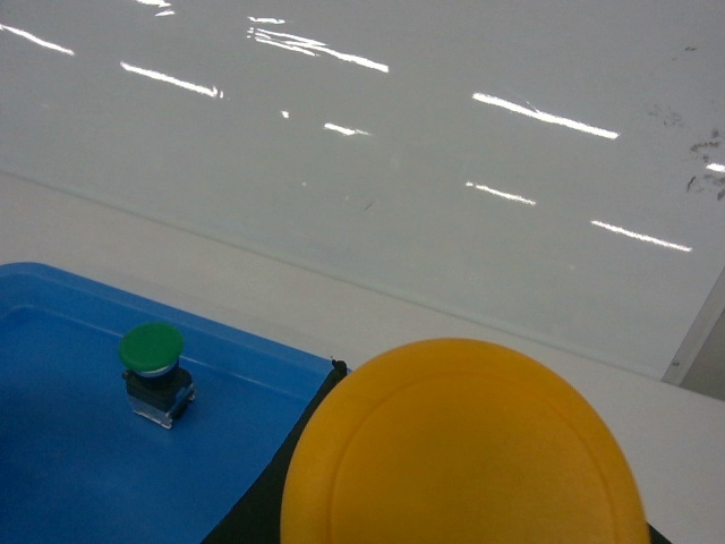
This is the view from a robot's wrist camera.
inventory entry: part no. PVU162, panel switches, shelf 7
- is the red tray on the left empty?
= the tray is actually blue, and it's not empty since there's a small item with a round cap in it.
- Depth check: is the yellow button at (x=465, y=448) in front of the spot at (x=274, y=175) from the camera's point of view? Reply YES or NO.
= YES.
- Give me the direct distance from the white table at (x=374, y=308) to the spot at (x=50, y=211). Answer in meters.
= 0.356
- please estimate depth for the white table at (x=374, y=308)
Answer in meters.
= 0.463
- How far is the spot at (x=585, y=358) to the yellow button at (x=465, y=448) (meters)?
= 0.456
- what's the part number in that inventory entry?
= the part number is PVU162.
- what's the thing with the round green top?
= it looks like a small push-button with a green cap on a black base.
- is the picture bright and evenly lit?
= not really, it's a bit dim, with some bright streaks of light showing on the pale panel at the back.
